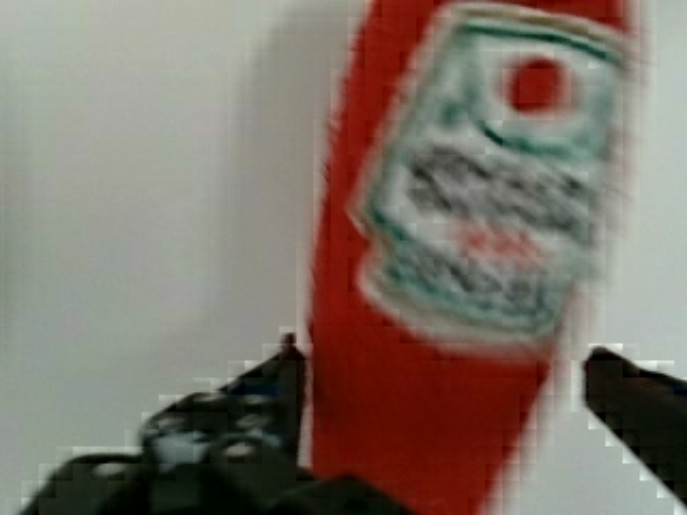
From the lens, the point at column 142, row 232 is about 182 millimetres away.
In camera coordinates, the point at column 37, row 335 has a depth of 182 millimetres.
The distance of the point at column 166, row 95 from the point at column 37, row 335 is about 76 millimetres.
